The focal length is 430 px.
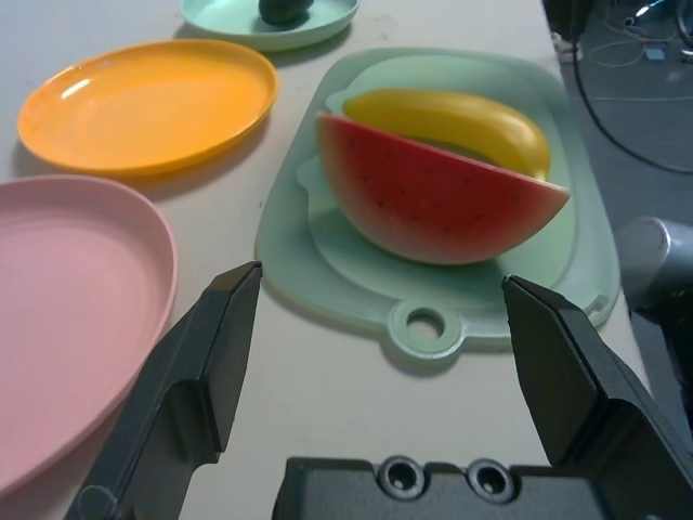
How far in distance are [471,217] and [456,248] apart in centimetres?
1.9

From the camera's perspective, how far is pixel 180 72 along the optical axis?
0.39 meters

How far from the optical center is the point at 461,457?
0.576 feet

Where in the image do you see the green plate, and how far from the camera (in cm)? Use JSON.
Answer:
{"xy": [229, 20], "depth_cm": 46.9}

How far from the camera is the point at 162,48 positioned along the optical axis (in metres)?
0.40

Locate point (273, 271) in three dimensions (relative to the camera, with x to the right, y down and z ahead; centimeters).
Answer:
(-4.1, 0.5, 24.0)

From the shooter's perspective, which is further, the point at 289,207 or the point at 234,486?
the point at 289,207

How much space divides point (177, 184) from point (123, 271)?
79 millimetres

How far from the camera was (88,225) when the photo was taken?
264 mm

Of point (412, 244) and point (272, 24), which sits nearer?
point (412, 244)

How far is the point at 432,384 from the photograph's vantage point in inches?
7.73

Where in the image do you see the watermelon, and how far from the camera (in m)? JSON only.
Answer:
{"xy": [433, 195], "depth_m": 0.209}

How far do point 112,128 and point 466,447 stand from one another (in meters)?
0.34

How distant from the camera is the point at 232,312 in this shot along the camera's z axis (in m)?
0.10

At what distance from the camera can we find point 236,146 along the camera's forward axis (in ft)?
1.06

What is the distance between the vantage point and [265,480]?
0.572 feet

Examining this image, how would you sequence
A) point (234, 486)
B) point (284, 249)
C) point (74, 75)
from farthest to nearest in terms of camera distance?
point (74, 75) > point (284, 249) > point (234, 486)

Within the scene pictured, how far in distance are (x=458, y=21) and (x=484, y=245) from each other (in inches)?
14.33

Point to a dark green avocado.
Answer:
(284, 10)

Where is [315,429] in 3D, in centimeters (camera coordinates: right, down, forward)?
(-1.3, 7.3, 18.6)
